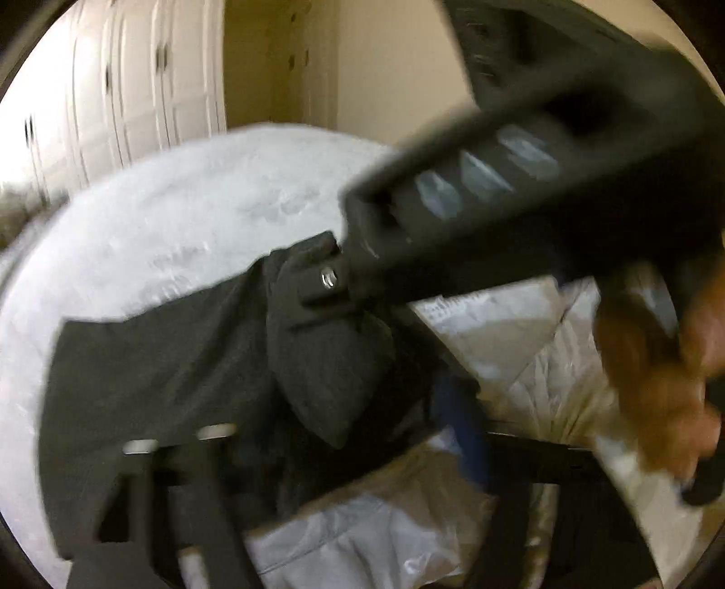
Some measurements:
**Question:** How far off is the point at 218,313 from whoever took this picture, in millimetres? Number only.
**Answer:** 187

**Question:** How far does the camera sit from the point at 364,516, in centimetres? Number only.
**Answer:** 13.3

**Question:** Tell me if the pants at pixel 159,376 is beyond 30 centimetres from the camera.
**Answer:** No.

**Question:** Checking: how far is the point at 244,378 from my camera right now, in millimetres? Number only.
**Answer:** 158

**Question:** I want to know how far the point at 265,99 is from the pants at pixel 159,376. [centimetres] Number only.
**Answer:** 458.2

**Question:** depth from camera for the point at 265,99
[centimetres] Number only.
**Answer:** 321.1

